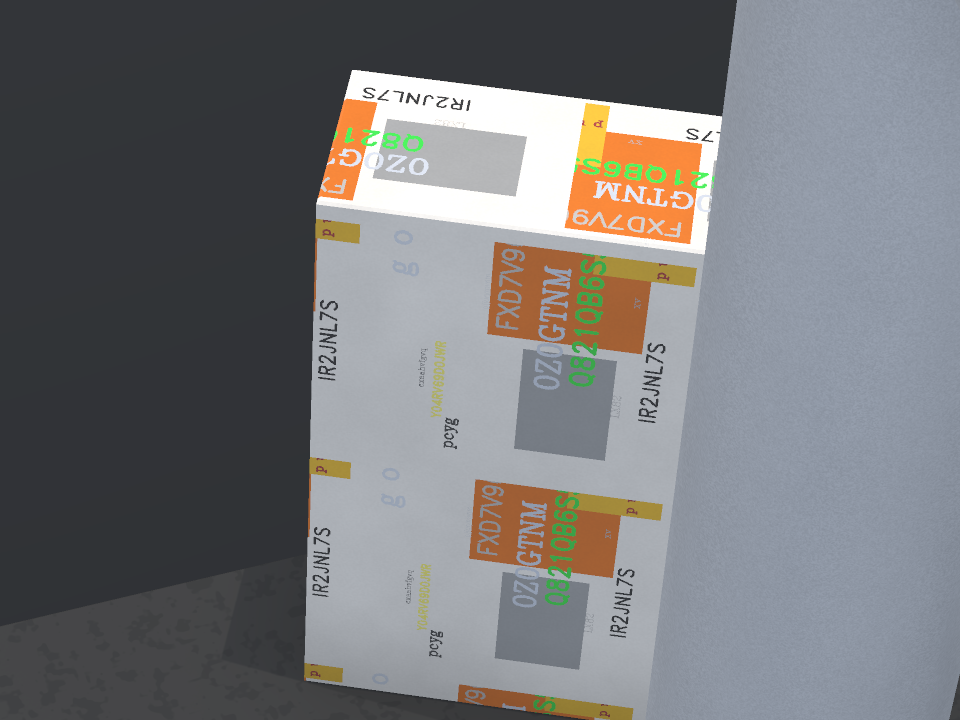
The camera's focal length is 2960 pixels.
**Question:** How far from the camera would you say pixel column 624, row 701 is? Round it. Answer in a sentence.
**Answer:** The range from the camera to pixel column 624, row 701 is 92cm.

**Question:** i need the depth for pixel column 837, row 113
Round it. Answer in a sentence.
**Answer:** Seen from the camera, pixel column 837, row 113 lies at a depth of 52cm.

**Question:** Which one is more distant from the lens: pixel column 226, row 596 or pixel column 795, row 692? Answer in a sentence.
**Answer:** As for pixel column 226, row 596 and pixel column 795, row 692, the farther away is pixel column 226, row 596.

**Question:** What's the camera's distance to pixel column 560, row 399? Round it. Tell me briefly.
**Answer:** The camera is separated from pixel column 560, row 399 by 83cm.

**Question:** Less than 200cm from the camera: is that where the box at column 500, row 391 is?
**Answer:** yes

